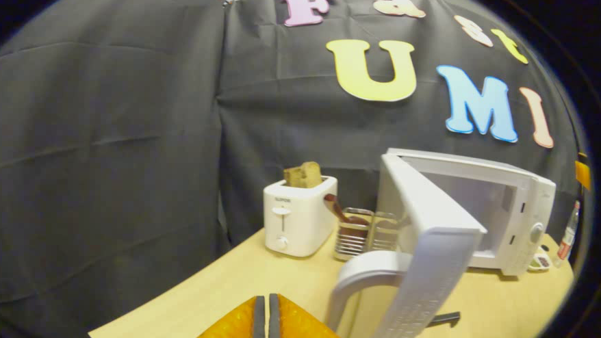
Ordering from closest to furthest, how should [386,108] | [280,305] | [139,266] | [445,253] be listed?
[445,253] → [280,305] → [139,266] → [386,108]

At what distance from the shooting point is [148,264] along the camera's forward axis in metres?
0.55

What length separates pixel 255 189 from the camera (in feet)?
3.00

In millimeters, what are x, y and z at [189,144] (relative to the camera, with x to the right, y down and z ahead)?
(-412, -120, 747)

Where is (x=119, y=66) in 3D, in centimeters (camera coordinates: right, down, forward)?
(-56.4, -43.6, 46.5)

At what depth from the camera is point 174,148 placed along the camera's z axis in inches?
27.16

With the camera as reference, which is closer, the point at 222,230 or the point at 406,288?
the point at 406,288

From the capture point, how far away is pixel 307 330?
84mm

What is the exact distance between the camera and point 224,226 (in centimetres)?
99.7

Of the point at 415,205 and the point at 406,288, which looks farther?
the point at 415,205

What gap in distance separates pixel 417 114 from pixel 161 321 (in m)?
0.96

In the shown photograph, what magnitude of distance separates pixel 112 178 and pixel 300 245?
58.9 cm

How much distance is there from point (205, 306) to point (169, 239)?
1.568ft

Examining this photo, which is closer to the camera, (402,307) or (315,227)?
(402,307)

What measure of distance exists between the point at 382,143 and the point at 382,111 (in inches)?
5.17

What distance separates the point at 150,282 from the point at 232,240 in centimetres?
51.0

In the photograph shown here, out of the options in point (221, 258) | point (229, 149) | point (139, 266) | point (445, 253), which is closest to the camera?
point (445, 253)

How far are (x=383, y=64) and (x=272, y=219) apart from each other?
0.77 metres

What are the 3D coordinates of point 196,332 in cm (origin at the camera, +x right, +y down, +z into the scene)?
(-14.8, 27.7, 21.1)

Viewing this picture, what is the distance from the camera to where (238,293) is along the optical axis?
0.33 m

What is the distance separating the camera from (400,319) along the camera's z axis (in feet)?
0.34

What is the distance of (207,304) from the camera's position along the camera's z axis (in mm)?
288

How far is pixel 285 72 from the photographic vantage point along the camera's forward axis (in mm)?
817
